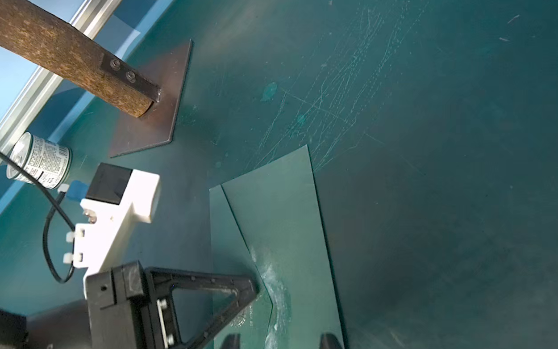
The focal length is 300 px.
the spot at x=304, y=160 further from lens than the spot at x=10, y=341 yes
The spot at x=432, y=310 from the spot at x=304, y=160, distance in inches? It comes to 5.4 inches.
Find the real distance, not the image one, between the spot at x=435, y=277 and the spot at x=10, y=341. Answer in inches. I get 9.7 inches.
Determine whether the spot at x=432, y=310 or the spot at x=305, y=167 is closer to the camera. The spot at x=432, y=310 is the nearer one.
